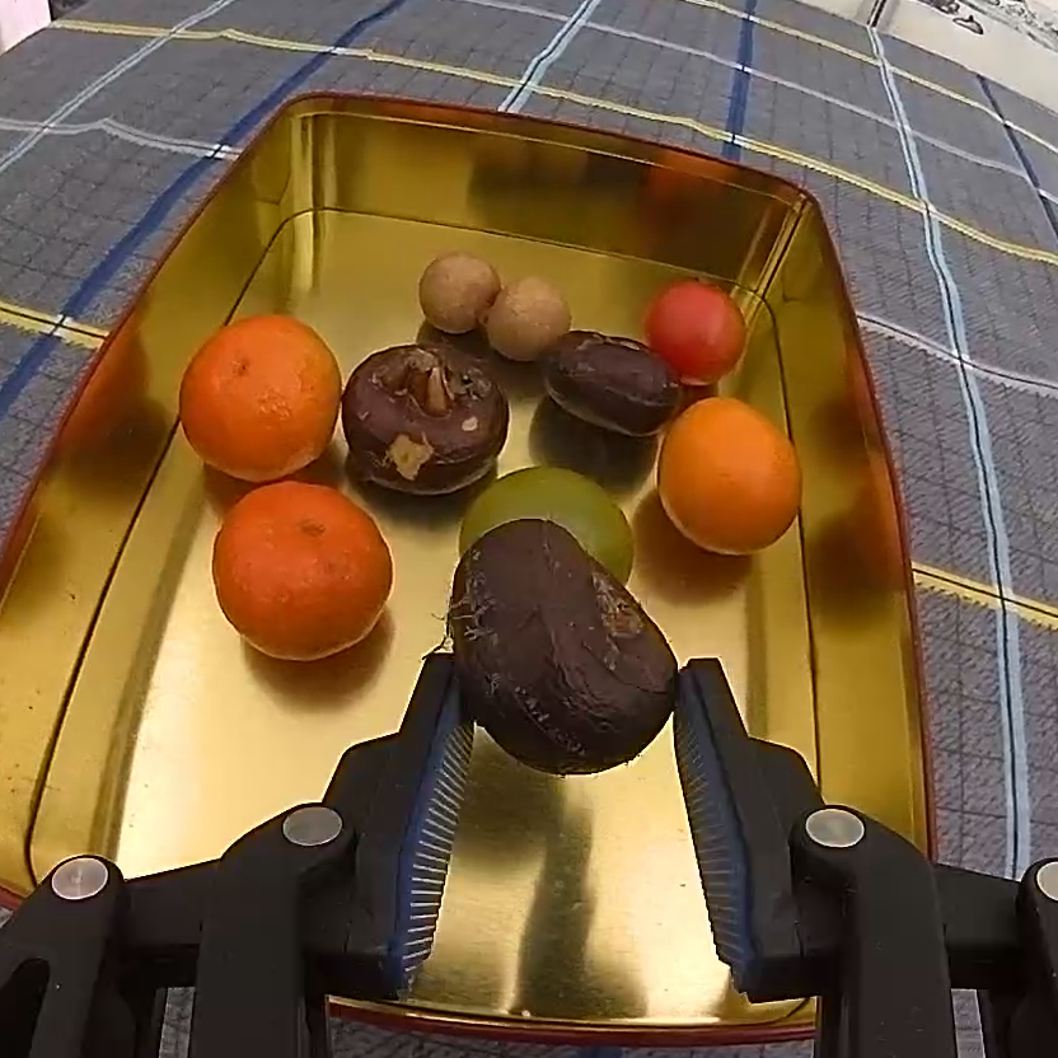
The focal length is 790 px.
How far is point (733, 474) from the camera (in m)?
0.183
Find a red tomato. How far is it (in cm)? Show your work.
Position in the image: (696, 331)
Opposite edges: (661, 290), (732, 368)
Size in pixels = √((732 − 661)² + (368 − 290)²) = 105 px
Actual size ≈ 3.1 cm
Depth = focal length × actual size / size in pixels = 790 × 3.1 / 105 = 23.3 cm
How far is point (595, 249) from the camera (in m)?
0.266
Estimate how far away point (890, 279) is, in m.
0.302
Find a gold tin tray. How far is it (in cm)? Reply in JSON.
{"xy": [129, 720], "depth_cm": 14.8}
